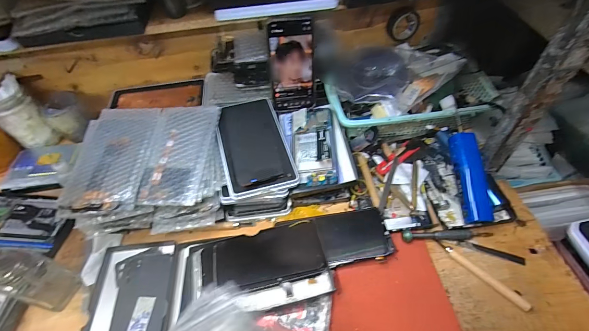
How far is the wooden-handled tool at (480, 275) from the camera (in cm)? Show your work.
Edge pixels: (437, 242), (531, 310)
Real size across the line of sight ~ 15.1 cm
Size in pixels = sqrt((531 - 437)**2 + (310 - 242)**2) = 116 px
Focal length ~ 300 px
Distance = focal length * real size / size in pixels = 300 * 15.1 / 116 = 39.1 cm
